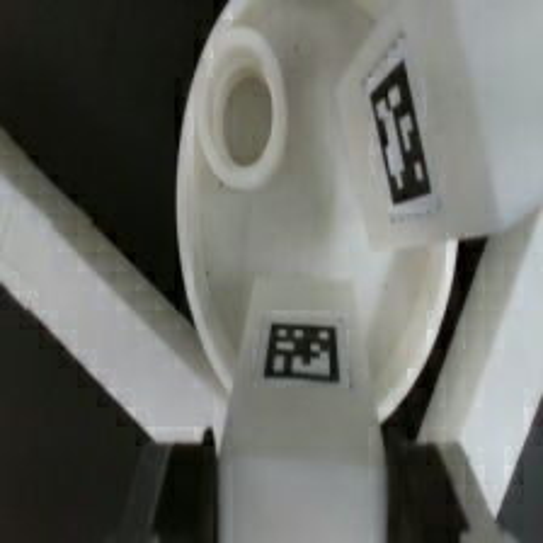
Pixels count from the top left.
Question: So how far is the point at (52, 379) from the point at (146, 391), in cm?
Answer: 6.4

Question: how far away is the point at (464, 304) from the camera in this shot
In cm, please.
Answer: 16.4

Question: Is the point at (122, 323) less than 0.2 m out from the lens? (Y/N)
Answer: Y

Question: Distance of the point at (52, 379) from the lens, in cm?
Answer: 17.8

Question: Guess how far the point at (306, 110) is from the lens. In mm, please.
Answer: 162

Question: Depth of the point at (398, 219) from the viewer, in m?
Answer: 0.120

